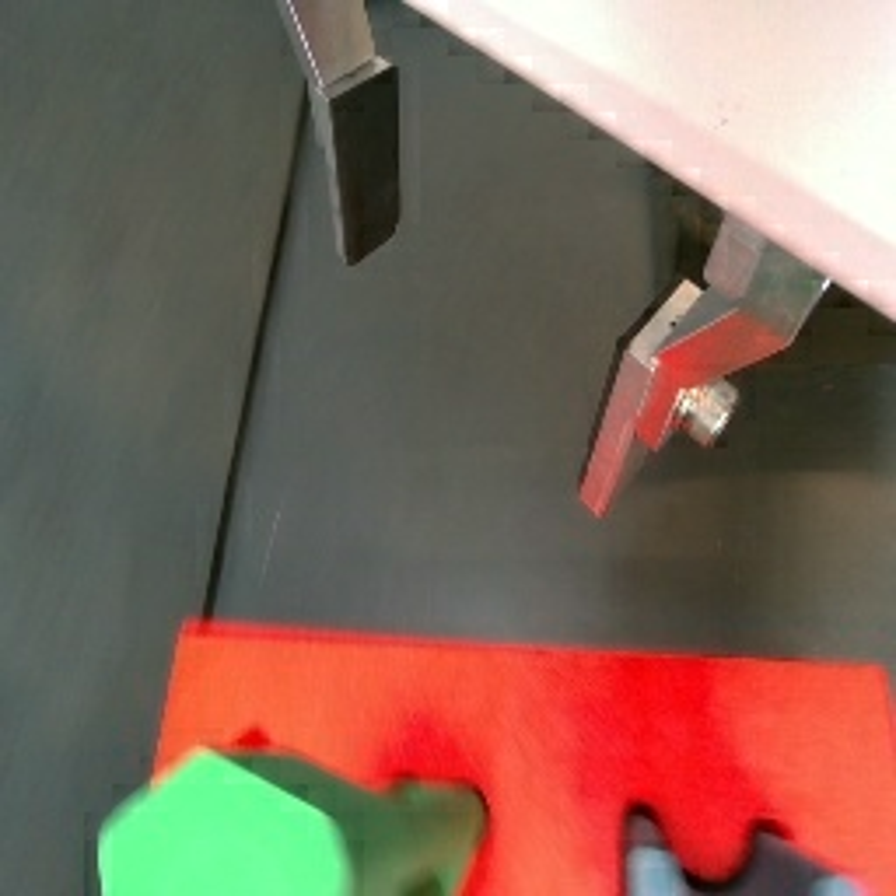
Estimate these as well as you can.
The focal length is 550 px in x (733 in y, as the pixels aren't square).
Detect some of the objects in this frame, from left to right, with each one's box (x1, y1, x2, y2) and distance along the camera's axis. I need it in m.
1. green hexagonal block: [98, 752, 483, 896]; 0.080 m
2. red board: [158, 623, 896, 896]; 0.162 m

